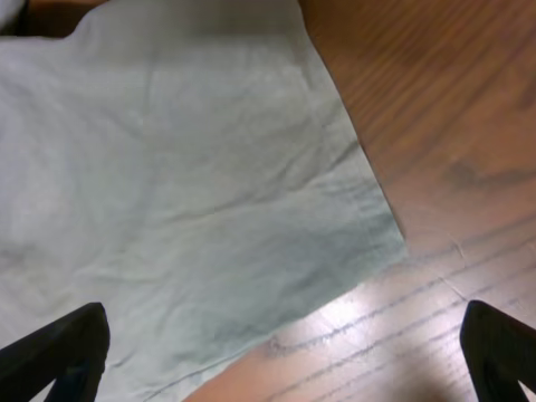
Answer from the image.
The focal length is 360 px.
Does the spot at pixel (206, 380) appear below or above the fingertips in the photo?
Below.
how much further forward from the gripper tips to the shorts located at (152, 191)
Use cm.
15.3 cm.
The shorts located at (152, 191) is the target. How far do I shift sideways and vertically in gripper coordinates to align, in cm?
Left: 8.9 cm / down: 2.6 cm.
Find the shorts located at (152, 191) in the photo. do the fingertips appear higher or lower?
Lower.
